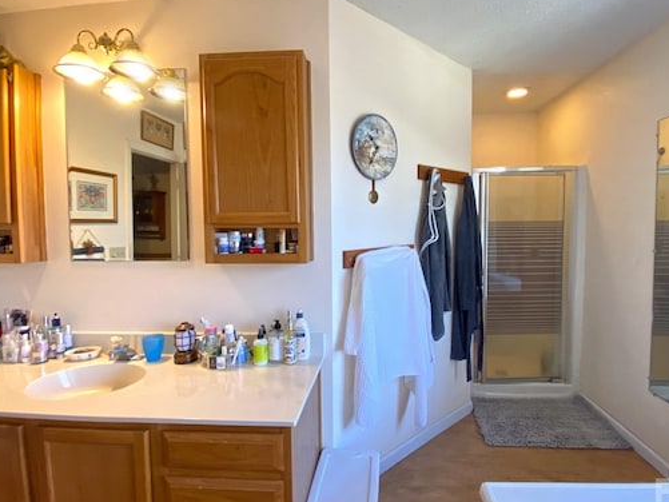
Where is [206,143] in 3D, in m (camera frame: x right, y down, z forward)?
(-0.53, -0.45, 1.56)

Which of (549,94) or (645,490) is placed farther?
(549,94)

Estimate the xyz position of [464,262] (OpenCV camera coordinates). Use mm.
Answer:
(875, 71, 2372)

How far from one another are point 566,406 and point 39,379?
326 centimetres

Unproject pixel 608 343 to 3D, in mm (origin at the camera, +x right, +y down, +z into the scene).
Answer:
(1899, 639, 2384)

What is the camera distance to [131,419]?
50.3 inches

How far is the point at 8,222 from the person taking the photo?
1.76m

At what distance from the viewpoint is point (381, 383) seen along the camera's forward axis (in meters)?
1.87

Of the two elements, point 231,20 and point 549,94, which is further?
point 549,94

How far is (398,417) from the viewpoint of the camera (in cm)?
218

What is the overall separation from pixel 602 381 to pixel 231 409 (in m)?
2.58

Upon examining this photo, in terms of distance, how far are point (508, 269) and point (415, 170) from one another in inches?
51.6

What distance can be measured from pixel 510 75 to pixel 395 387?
2.36 meters

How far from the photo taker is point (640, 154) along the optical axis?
2.02 metres

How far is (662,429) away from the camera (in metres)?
1.91

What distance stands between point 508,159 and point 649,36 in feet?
5.51

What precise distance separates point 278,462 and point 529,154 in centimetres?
360

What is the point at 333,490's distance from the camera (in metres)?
1.54

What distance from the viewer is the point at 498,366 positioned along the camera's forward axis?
9.58ft

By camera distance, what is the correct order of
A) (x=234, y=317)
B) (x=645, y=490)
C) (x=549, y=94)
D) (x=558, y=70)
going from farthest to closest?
1. (x=549, y=94)
2. (x=558, y=70)
3. (x=234, y=317)
4. (x=645, y=490)

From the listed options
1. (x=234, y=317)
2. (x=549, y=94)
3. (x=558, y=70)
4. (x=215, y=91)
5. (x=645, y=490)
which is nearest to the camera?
(x=645, y=490)

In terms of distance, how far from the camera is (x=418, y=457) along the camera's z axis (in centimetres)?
224

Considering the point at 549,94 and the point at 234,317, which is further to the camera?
the point at 549,94
